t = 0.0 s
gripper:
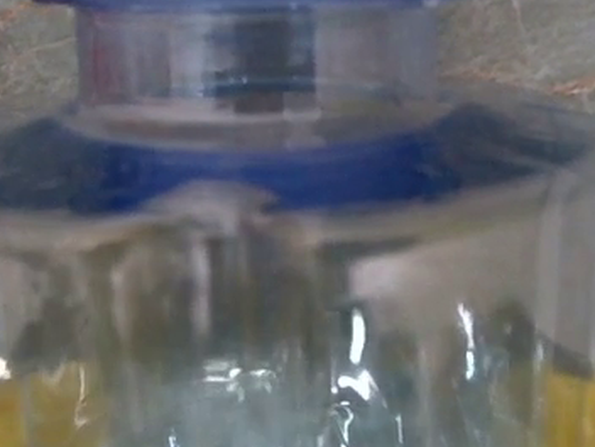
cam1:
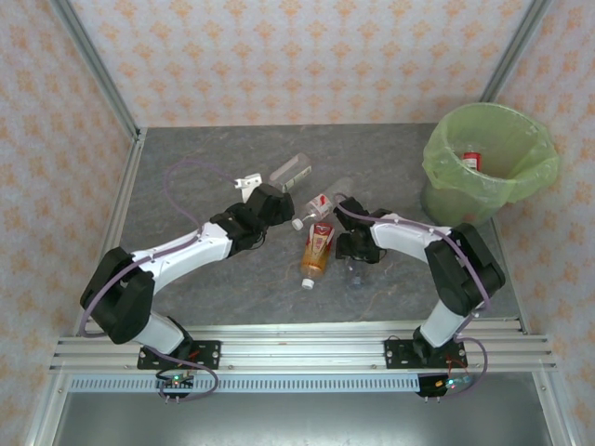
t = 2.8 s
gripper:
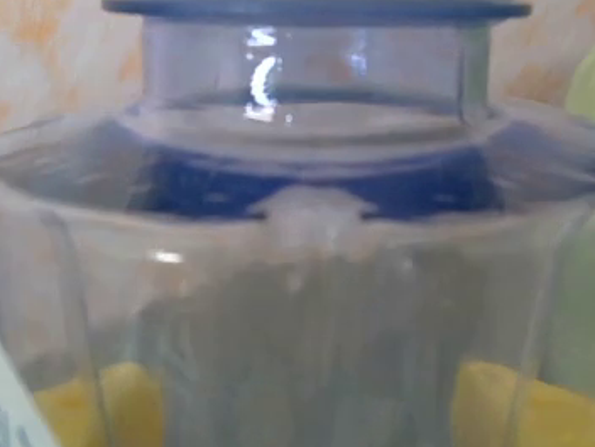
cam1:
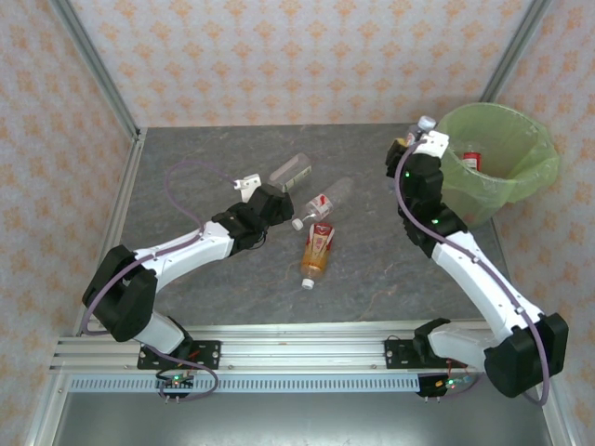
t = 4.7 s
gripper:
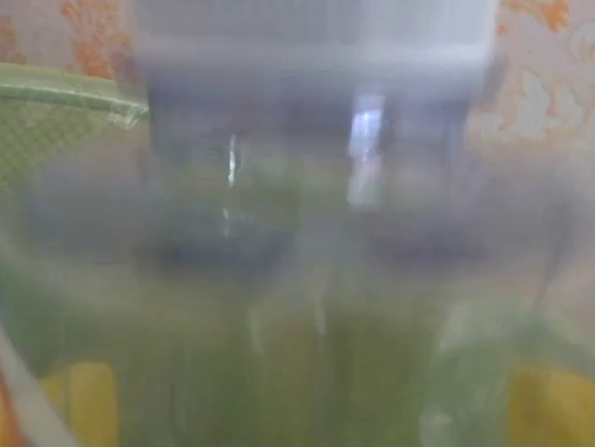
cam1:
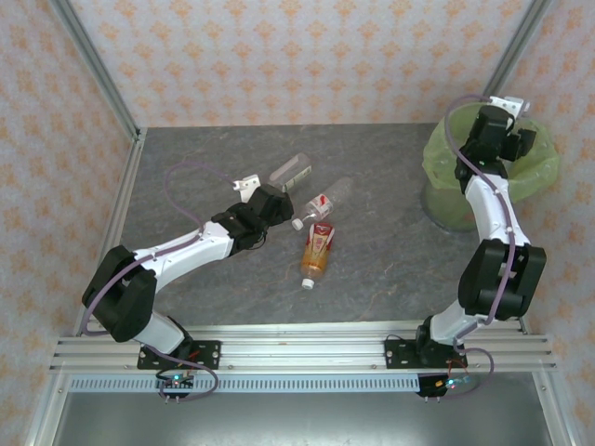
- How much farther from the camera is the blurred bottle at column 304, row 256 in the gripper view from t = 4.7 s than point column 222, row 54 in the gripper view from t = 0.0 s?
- 9.9 cm.
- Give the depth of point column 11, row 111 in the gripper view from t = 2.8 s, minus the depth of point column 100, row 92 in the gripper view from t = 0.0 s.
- 39.6 cm.
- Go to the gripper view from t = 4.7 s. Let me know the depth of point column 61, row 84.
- 17.2 cm.
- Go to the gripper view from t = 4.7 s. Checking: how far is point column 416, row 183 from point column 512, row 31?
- 5.1 cm.
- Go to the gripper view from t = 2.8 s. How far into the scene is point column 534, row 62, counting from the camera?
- 53.2 cm.
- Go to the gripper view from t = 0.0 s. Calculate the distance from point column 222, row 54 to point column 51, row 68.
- 2.2 cm.
